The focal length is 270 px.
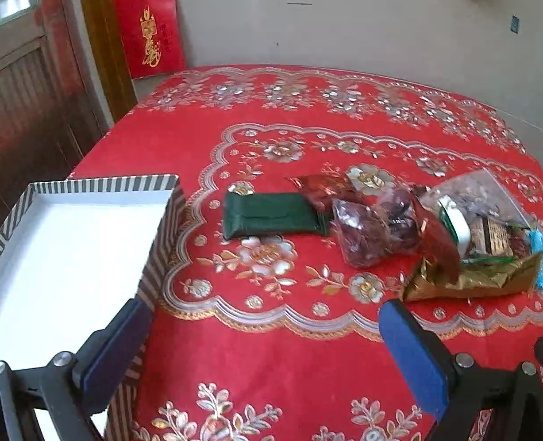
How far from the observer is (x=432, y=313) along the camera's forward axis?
184mm

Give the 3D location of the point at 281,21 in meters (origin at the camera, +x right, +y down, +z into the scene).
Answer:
(0.026, -0.443, 0.486)

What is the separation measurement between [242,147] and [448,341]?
30.1 centimetres

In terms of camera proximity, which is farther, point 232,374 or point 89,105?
point 89,105

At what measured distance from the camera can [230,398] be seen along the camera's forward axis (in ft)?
0.485

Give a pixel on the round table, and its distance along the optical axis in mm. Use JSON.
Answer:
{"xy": [266, 376], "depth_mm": 159}

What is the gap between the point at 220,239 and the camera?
0.765 feet

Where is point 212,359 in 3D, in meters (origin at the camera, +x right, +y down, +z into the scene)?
(-0.040, 0.095, 0.166)

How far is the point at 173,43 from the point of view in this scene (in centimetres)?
52.4

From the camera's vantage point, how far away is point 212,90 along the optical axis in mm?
462

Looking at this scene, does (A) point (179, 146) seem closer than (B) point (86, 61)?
Yes

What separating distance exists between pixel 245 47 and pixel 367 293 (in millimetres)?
590

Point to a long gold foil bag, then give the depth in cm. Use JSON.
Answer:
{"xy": [483, 281], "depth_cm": 17.0}

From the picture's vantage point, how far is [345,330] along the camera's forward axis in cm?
18.0

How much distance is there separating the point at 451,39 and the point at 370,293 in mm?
643

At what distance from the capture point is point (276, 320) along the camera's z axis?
186mm

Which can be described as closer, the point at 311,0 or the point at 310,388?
the point at 310,388

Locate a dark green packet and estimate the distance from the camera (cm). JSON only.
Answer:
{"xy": [273, 214], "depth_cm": 23.9}

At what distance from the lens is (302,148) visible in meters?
0.324

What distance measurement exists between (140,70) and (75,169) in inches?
16.86
